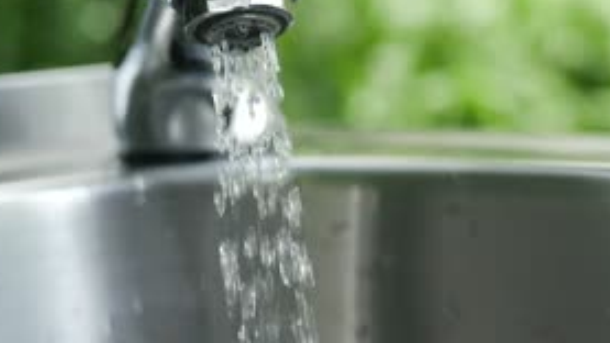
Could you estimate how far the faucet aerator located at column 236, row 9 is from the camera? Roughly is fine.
55 centimetres
